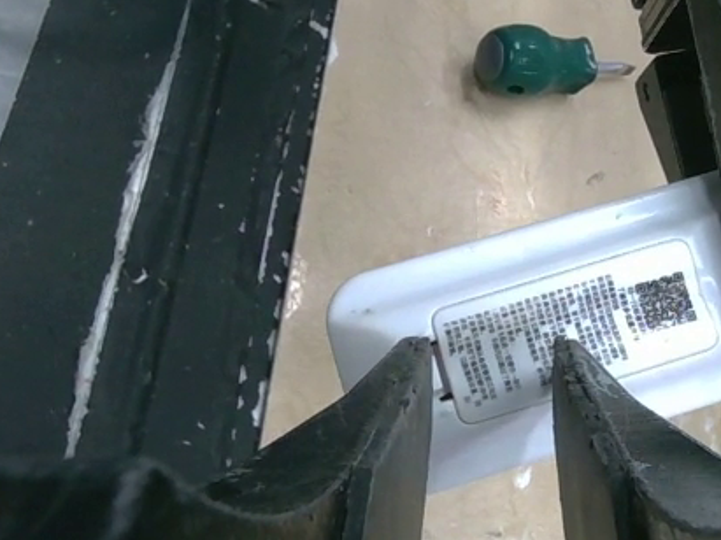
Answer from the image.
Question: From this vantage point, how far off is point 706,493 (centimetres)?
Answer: 6.9 centimeters.

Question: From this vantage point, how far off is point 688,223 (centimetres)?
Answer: 15.0 centimeters.

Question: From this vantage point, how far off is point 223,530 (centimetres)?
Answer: 4.5 centimeters.

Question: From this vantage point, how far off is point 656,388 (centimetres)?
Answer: 15.0 centimeters.

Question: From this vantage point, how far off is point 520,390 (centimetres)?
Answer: 15.2 centimeters.

